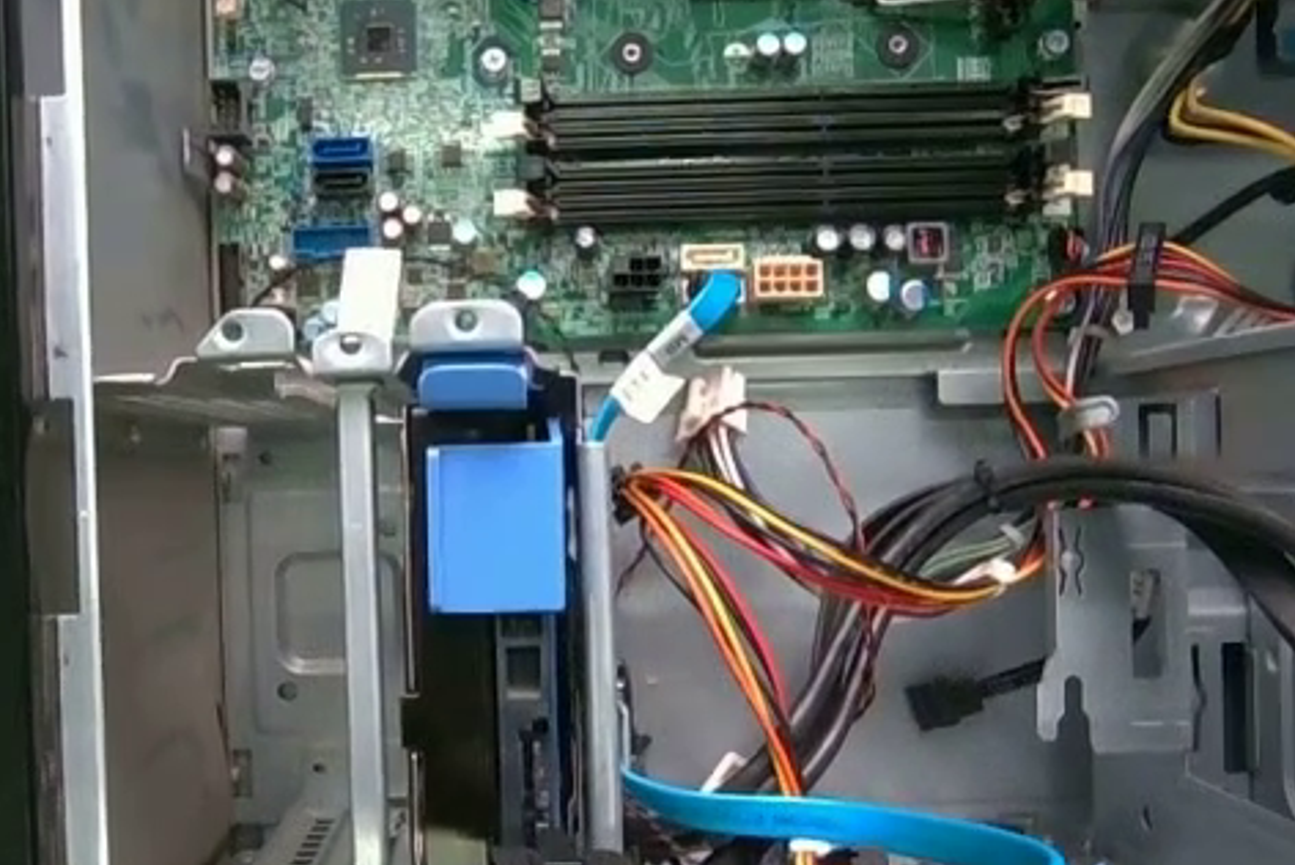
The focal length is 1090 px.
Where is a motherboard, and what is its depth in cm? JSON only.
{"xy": [577, 56], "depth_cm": 30.9}
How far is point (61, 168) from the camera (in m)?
0.160
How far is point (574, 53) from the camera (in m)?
0.309
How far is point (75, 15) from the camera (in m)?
0.161
